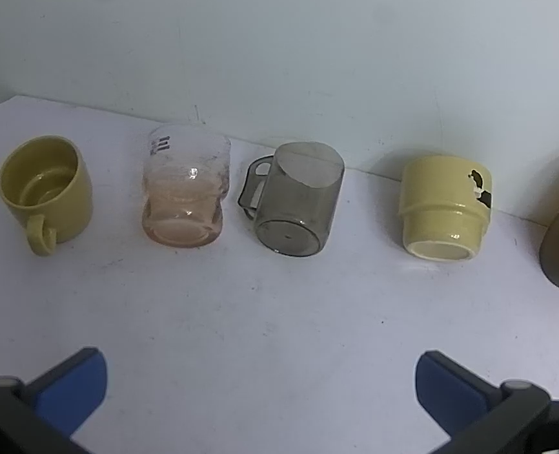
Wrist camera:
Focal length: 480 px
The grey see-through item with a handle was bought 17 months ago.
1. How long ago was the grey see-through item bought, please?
17 months ago
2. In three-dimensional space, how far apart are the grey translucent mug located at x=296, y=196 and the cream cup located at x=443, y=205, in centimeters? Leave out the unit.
13.4
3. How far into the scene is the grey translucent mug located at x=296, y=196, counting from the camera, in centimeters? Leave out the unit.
44.3
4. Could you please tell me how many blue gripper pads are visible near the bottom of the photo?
Two
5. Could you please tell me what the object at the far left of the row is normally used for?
Holding drinks
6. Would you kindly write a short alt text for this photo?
A row of cups and mugs stands on a white surface against a pale wall, seen from between two blue-padded gripper fingers.
